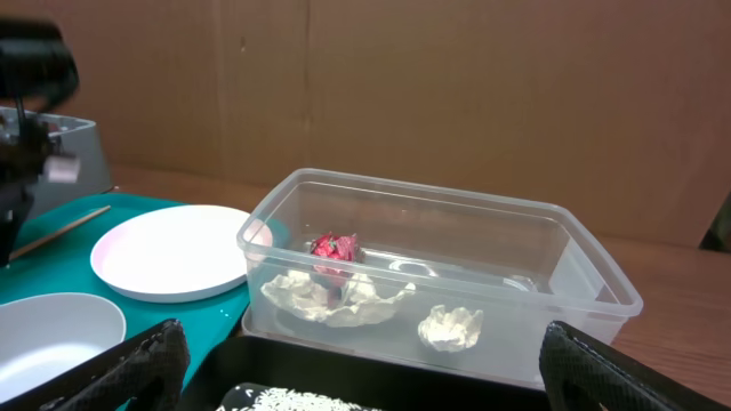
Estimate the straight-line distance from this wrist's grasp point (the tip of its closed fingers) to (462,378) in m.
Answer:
0.202

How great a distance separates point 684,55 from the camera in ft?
1.599

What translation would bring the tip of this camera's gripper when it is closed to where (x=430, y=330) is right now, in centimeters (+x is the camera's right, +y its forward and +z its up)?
(5.5, 20.3, -6.7)

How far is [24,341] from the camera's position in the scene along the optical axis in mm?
280

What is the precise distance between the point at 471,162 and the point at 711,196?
36.5cm

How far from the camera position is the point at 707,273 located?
1.733 ft

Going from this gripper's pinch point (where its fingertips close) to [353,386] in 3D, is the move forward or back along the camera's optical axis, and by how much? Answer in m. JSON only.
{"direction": "forward", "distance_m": 0.184}

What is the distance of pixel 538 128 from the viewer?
0.552 meters

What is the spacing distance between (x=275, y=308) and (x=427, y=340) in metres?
0.131

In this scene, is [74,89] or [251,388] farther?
[74,89]

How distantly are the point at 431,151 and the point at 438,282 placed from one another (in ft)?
1.154

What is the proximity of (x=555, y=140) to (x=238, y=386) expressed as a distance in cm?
53.0

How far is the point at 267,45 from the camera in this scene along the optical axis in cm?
55.8

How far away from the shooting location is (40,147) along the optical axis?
1.216 ft

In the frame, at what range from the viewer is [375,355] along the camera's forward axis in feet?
1.040

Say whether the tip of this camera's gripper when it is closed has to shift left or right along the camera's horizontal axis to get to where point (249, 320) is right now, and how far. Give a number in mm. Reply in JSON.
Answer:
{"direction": "left", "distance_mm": 103}

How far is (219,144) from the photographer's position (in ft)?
2.093

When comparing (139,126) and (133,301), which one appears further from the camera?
(139,126)

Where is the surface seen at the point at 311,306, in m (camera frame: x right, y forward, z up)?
(-0.043, 0.311, -0.086)

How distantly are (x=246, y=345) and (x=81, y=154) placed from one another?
43.5 centimetres

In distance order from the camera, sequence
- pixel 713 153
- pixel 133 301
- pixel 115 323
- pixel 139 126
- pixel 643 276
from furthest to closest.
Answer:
1. pixel 139 126
2. pixel 713 153
3. pixel 643 276
4. pixel 133 301
5. pixel 115 323

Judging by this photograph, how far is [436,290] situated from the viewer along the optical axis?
0.914 feet

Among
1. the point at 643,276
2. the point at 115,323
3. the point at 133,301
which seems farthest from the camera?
the point at 643,276

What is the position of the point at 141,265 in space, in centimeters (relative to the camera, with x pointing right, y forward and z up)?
(-24.2, 40.2, -6.7)

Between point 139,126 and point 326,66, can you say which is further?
point 139,126

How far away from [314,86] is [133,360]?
1.788 ft

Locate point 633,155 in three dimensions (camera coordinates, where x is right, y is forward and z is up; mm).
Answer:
(407, 550, 72)
